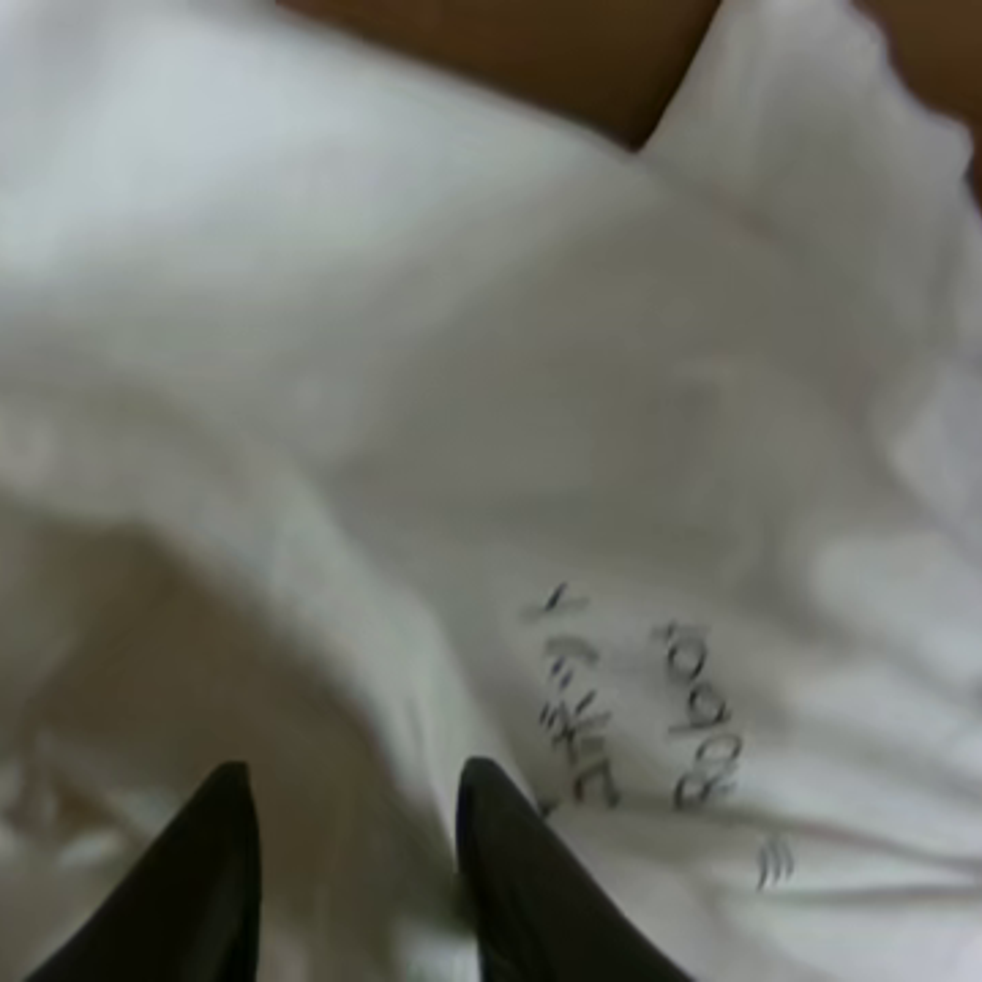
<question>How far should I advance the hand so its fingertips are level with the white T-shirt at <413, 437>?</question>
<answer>9.2 cm</answer>
